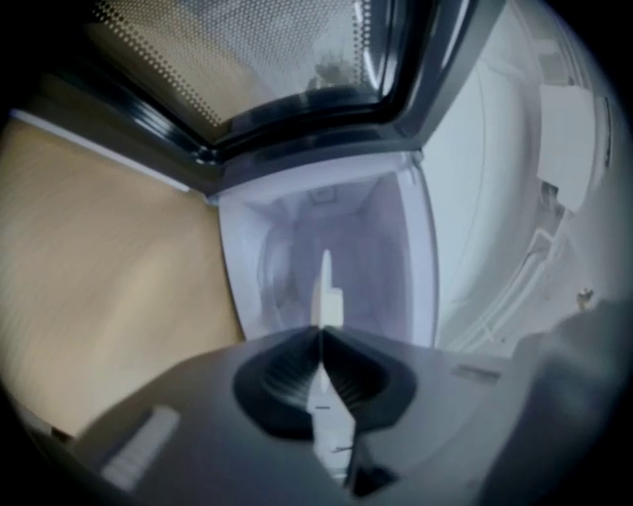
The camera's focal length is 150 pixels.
Q1. What's the distance from my viewpoint to the spot at pixel (195, 216) (m)? Digits only.
A1. 0.131

Q2. The spot at pixel (349, 132) is how far from the camera (m)? Digits only.
A2. 0.094

Q3. Judging by depth only, is the spot at pixel (220, 210) nearer to the viewer than the spot at pixel (422, 231)? Yes or no?
A3. no

Q4. Please report the distance between the lens and the spot at pixel (407, 135). I need it in m. Digits only.
A4. 0.094

Q5. how about the spot at pixel (204, 264), is it farther than 0.071 metres from the camera
Yes or no?
A5. yes

